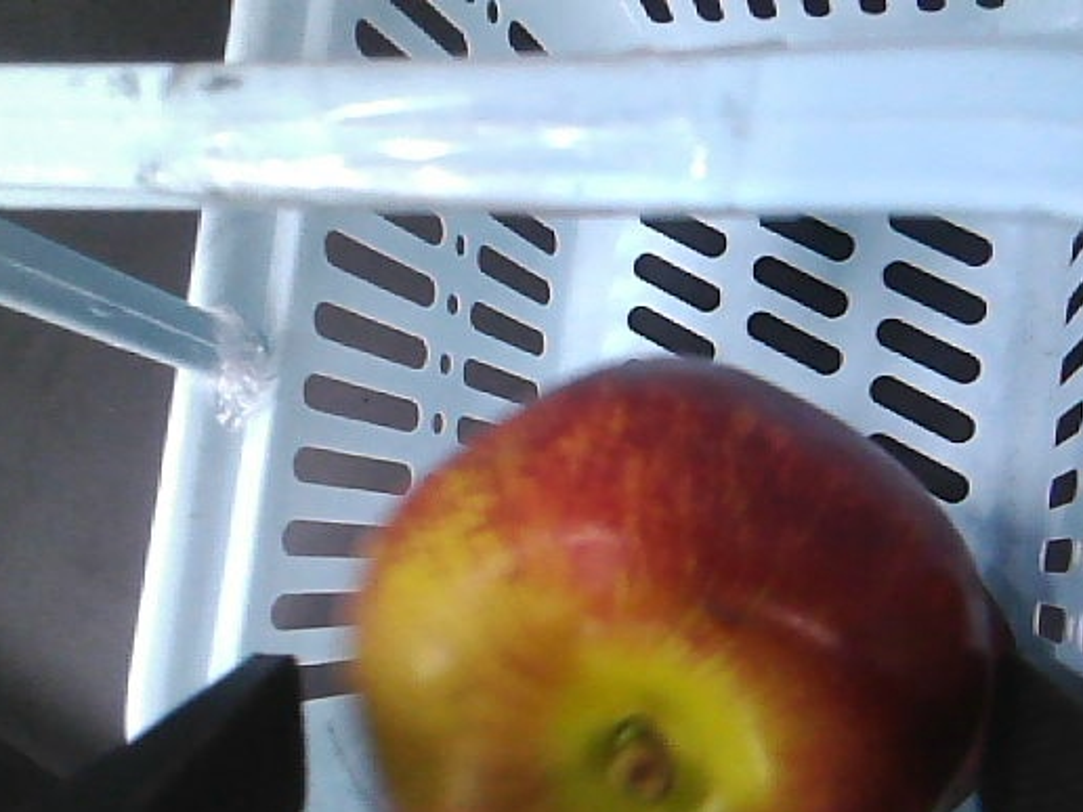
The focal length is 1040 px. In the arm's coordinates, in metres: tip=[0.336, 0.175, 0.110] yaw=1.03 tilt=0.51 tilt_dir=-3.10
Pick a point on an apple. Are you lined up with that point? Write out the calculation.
Apple: at (678, 680)
Going straight down, the gripper lands at: (647, 738)
Gap right in the picture ≈ 0.007 m
Gap up in the picture ≈ 0.009 m
Picture right, in the arm's axes = (cos(yaw), sin(yaw)) = (cos(1.03), sin(1.03)) = (0.515, 0.857)
Picture up, in the arm's axes = (-sin(yaw), cos(yaw)) = (-0.857, 0.515)
Move = gap right × picture right + gap up × picture up = 0.007 × (0.515, 0.857) + 0.009 × (-0.857, 0.515) = (-0.004, 0.011) m
Goal = tip + move = (0.336, 0.175) + (-0.004, 0.011) = (0.332, 0.186) m
Length of the move = √((-0.004)² + 0.011²) = 0.012 m
Lined up (within 0.02 m)? 0.012 < 0.02, so yes
